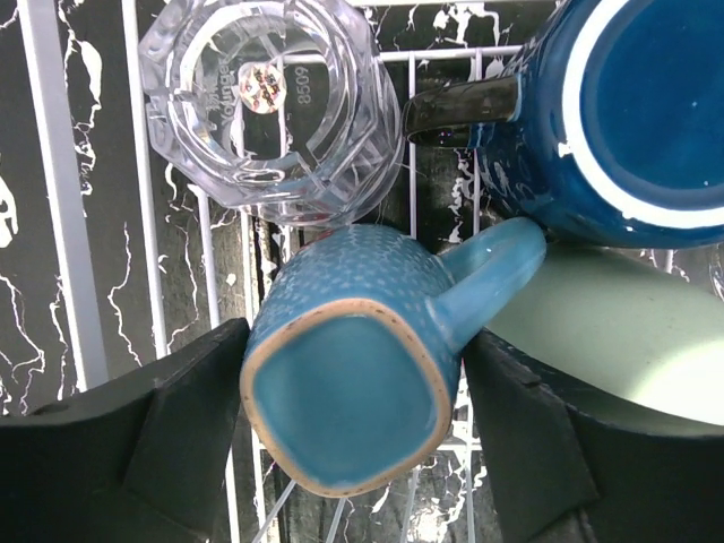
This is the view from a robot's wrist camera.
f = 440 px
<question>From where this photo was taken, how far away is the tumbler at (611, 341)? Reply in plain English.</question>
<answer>I'd estimate 11.9 cm.</answer>
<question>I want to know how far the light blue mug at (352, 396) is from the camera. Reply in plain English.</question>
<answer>Maybe 11.0 cm.</answer>
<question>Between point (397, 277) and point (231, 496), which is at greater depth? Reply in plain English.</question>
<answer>Point (231, 496), by depth.</answer>
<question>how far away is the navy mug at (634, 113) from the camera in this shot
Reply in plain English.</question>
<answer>Roughly 11.6 cm from the viewpoint.</answer>
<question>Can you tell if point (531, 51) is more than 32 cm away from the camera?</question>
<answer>No</answer>
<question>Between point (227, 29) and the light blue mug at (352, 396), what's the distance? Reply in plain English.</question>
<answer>Roughly 10.2 cm.</answer>
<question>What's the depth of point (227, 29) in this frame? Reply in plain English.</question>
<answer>Point (227, 29) sits about 11.7 cm away.</answer>
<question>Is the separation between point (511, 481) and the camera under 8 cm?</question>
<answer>No</answer>
